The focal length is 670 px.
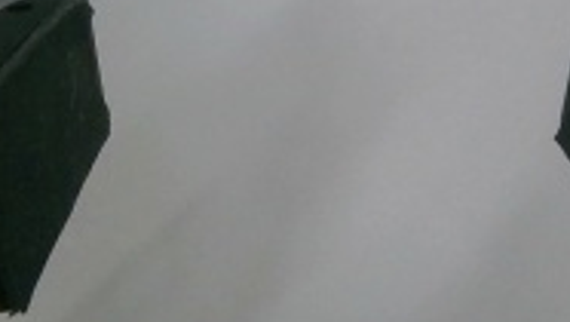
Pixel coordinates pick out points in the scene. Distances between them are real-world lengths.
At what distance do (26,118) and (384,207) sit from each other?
4.20 inches

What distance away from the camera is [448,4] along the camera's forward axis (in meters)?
0.194

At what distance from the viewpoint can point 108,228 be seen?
6.21 inches

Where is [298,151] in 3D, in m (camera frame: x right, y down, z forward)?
(0.004, -0.003, 0.172)

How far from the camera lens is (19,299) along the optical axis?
85mm

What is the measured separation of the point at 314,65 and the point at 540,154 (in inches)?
2.68

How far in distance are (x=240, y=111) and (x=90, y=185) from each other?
0.135 ft

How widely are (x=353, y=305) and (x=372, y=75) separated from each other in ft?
0.202

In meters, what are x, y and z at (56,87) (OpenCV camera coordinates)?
(-0.032, -0.010, 0.093)

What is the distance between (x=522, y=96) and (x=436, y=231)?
50 mm

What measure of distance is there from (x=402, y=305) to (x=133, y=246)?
66mm

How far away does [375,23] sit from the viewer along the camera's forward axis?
0.615 feet

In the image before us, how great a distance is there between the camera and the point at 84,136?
4.05 inches

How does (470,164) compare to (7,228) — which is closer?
(7,228)

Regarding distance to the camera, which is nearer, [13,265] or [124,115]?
[13,265]

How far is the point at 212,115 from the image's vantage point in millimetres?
171

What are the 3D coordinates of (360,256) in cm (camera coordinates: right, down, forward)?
(1.9, 2.3, 16.7)

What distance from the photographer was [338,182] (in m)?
0.172

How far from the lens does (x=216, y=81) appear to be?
0.173 meters

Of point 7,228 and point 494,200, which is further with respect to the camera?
point 494,200

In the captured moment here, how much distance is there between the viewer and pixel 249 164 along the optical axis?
0.169 metres
